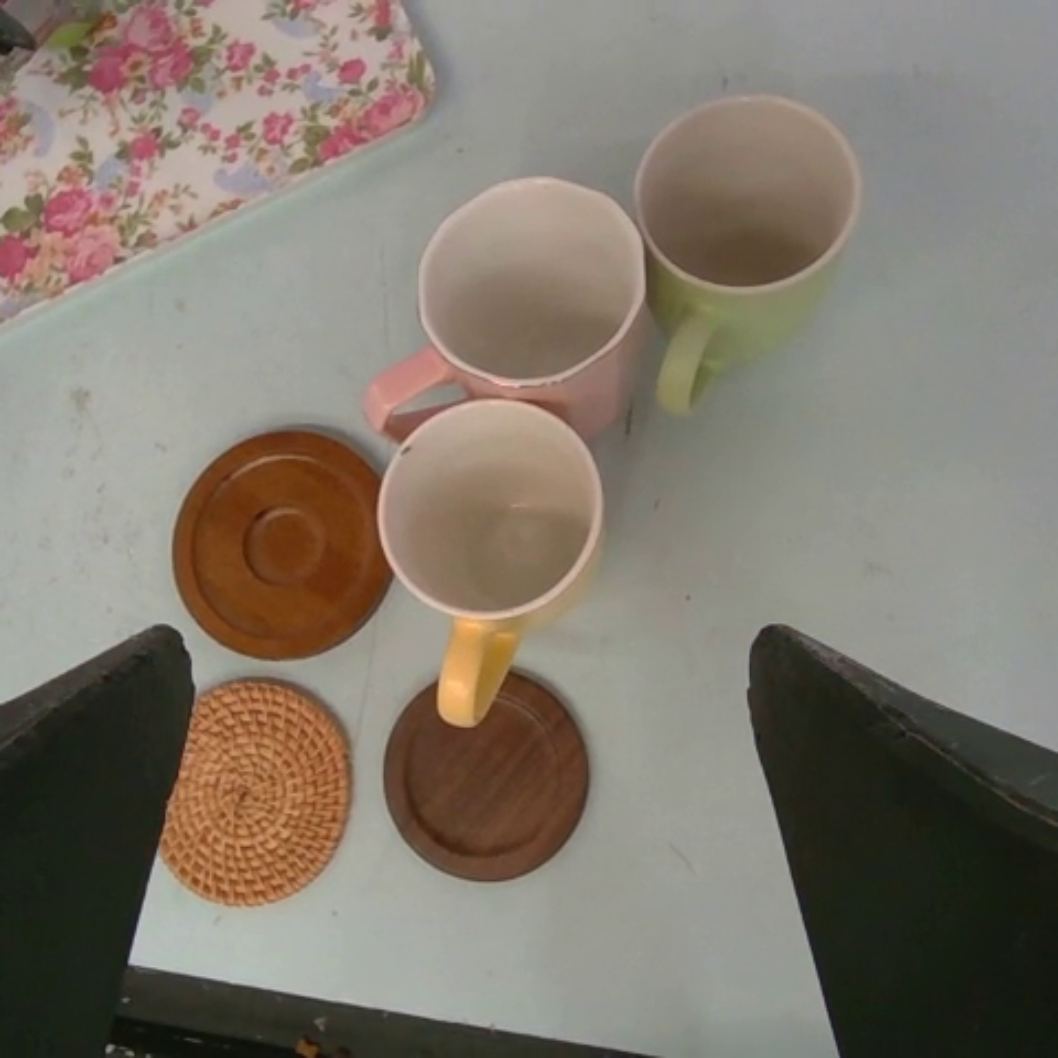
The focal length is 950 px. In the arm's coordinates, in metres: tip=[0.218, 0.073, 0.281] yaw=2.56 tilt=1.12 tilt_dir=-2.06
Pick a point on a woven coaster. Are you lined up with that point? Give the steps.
Woven coaster: at (263, 783)
Where the gripper would land, going straight down: (585, 711)
Offset right in the image ≈ -0.145 m
Offset up in the image ≈ -0.031 m
Image right, in the arm's axes = (cos(yaw), sin(yaw)) = (cos(2.56), sin(2.56)) = (-0.836, 0.549)
Image up, in the arm's axes = (-sin(yaw), cos(yaw)) = (-0.549, -0.836)
Move = offset right × image right + offset up × image up = -0.145 × (-0.836, 0.549) + (-0.031) × (-0.549, -0.836) = (0.138, -0.054) m
New position = tip + move = (0.218, 0.073) + (0.138, -0.054) = (0.356, 0.019) m
Length of the move = √(0.138² + (-0.054)²) = 0.148 m
Lined up (within 0.02 m)? 0.148 ≥ 0.02, so no
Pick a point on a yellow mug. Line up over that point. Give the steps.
Yellow mug: at (490, 508)
Where the gripper would land, going straight down: (585, 711)
Offset right in the image ≈ -0.037 m
Offset up in the image ≈ 0.088 m
Image right, in the arm's axes = (cos(yaw), sin(yaw)) = (cos(2.56), sin(2.56)) = (-0.836, 0.549)
Image up, in the arm's axes = (-sin(yaw), cos(yaw)) = (-0.549, -0.836)
Move = offset right × image right + offset up × image up = -0.037 × (-0.836, 0.549) + 0.088 × (-0.549, -0.836) = (-0.017, -0.094) m
New position = tip + move = (0.218, 0.073) + (-0.017, -0.094) = (0.201, -0.021) m
Length of the move = √((-0.017)² + (-0.094)²) = 0.096 m
Lined up already (within 0.02 m)? 0.096 ≥ 0.02, so no
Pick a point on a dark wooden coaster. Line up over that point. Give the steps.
Dark wooden coaster: at (483, 783)
Where the gripper would land, going straight down: (585, 711)
Offset right in the image ≈ -0.045 m
Offset up in the image ≈ -0.031 m
Image right, in the arm's axes = (cos(yaw), sin(yaw)) = (cos(2.56), sin(2.56)) = (-0.836, 0.549)
Image up, in the arm's axes = (-sin(yaw), cos(yaw)) = (-0.549, -0.836)
Move = offset right × image right + offset up × image up = -0.045 × (-0.836, 0.549) + (-0.031) × (-0.549, -0.836) = (0.055, 0.001) m
New position = tip + move = (0.218, 0.073) + (0.055, 0.001) = (0.273, 0.074) m
Length of the move = √(0.055² + 0.001²) = 0.055 m
Lined up already (within 0.02 m)? 0.055 ≥ 0.02, so no
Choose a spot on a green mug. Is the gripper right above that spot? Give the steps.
Green mug: at (750, 181)
Where the gripper would land, going straight down: (585, 711)
Offset right in the image ≈ 0.077 m
Offset up in the image ≈ 0.205 m
Image right, in the arm's axes = (cos(yaw), sin(yaw)) = (cos(2.56), sin(2.56)) = (-0.836, 0.549)
Image up, in the arm's axes = (-sin(yaw), cos(yaw)) = (-0.549, -0.836)
Move = offset right × image right + offset up × image up = 0.077 × (-0.836, 0.549) + 0.205 × (-0.549, -0.836) = (-0.177, -0.129) m
New position = tip + move = (0.218, 0.073) + (-0.177, -0.129) = (0.041, -0.056) m
Length of the move = √((-0.177)² + (-0.129)²) = 0.219 m
Lined up (within 0.02 m)? 0.219 ≥ 0.02, so no
